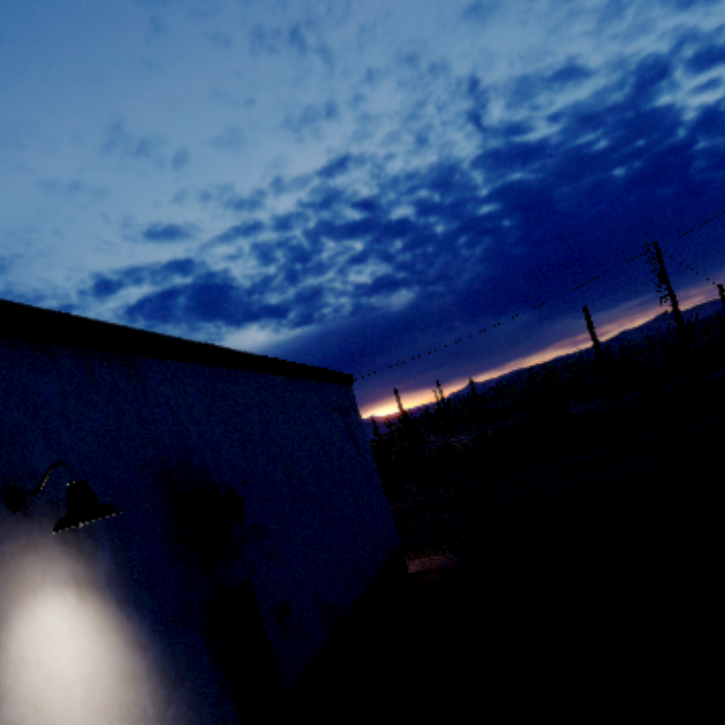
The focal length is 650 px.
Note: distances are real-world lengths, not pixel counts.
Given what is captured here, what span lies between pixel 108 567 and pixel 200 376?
3.24 m

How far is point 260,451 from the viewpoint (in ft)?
28.9

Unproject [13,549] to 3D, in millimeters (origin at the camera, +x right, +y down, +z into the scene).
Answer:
(-2306, 1230, 4035)

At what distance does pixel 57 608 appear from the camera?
13.8 feet

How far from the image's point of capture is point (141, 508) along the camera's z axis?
559 cm

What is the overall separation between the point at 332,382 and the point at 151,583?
8.92m

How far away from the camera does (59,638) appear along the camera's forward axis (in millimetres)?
4106

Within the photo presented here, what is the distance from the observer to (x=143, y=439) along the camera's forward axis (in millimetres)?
6048

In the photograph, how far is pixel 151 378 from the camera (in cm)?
662

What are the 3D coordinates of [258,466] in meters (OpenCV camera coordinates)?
(-1.41, 1.41, 8.55)

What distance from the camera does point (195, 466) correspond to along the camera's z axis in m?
6.86

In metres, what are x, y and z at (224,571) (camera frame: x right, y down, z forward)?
(-1.48, 2.24, 6.62)

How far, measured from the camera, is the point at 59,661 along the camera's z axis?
403 cm

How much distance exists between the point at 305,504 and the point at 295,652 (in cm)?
263

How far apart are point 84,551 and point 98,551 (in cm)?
17

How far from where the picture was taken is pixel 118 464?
552cm
